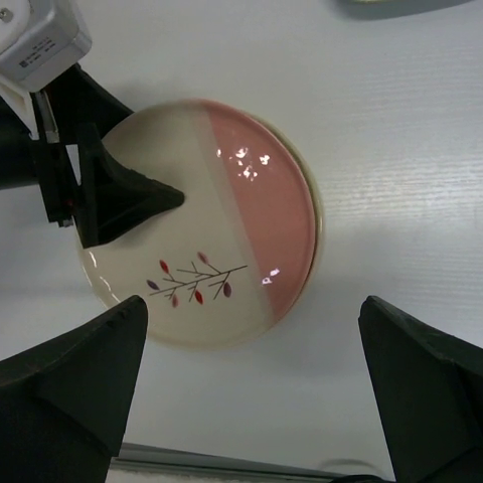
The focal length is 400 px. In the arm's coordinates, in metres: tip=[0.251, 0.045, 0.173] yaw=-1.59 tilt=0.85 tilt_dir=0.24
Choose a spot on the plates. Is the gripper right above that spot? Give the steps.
Plates: pixel (207, 231)
Spot straight below the gripper: (318, 266)
Offset right in the image: about -0.093 m
Offset up in the image: about 0.029 m
Image right, in the arm's axes = (cos(yaw), sin(yaw)) = (cos(-1.59), sin(-1.59)) = (-0.019, -1.000)
Image up, in the arm's axes = (-sin(yaw), cos(yaw)) = (1.000, -0.019)
Move = offset right * image right + offset up * image up = -0.093 * (-0.019, -1.000) + 0.029 * (1.000, -0.019) = (0.031, 0.092) m
New position = tip + move = (0.251, 0.045) + (0.031, 0.092) = (0.282, 0.137) m
Distance to move = sqrt(0.031^2 + 0.092^2) = 0.097 m
Lined up (within 0.02 m)? 0.097 >= 0.02, so no
